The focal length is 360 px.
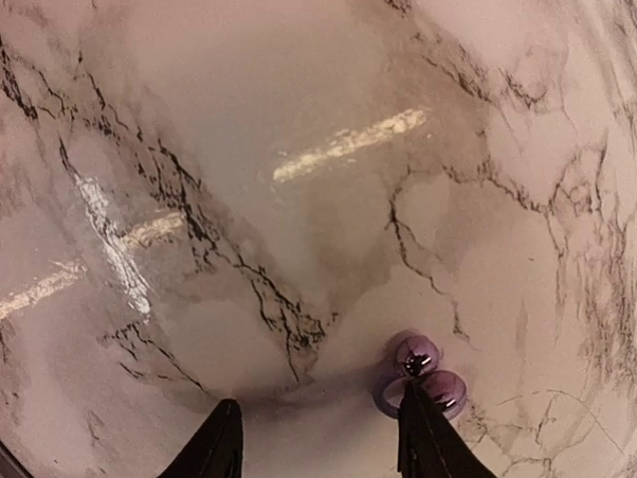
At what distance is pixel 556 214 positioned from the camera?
0.358 ft

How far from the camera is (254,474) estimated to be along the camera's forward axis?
0.341 feet

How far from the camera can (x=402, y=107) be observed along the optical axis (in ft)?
0.295

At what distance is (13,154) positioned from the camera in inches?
2.74

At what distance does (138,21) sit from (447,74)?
0.083 meters

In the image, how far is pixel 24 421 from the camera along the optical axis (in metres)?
0.083

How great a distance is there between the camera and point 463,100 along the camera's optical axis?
0.093 meters

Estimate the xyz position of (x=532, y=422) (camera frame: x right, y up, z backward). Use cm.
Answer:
(9.7, -8.3, -13.2)

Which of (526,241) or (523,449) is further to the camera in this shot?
(523,449)

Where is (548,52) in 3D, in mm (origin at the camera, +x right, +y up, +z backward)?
(79, 63, -97)

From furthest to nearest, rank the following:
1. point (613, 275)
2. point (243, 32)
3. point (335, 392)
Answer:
point (613, 275)
point (335, 392)
point (243, 32)

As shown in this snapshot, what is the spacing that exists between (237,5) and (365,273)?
77 mm

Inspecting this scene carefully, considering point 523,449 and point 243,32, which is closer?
point 243,32

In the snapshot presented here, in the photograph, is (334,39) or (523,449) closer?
(334,39)

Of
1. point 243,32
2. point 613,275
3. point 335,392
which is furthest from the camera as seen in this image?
point 613,275

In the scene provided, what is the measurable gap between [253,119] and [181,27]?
0.030 meters

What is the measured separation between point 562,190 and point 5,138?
0.172 meters

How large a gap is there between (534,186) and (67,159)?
136 millimetres

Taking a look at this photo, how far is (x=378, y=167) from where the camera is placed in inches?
3.61

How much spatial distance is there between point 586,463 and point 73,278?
0.290 m

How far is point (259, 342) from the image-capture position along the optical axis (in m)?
0.094

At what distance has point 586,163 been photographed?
0.109 m

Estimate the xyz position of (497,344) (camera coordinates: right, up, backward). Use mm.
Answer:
(63, -37, -114)
